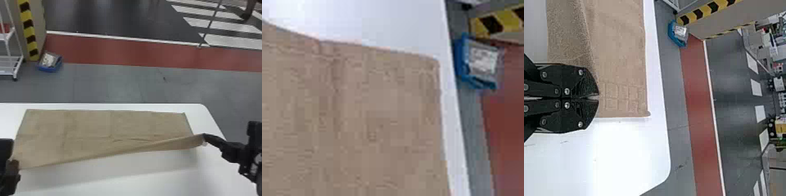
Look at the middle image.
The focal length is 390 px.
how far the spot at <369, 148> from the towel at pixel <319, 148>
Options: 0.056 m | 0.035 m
0.056 m
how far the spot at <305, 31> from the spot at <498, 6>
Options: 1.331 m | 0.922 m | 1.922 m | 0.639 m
1.922 m
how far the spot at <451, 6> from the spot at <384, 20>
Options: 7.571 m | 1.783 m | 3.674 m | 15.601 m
1.783 m
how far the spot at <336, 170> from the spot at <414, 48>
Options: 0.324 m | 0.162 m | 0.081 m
0.162 m
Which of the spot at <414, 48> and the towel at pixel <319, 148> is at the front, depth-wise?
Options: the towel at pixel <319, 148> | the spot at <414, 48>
the towel at pixel <319, 148>
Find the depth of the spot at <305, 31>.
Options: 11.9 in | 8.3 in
11.9 in
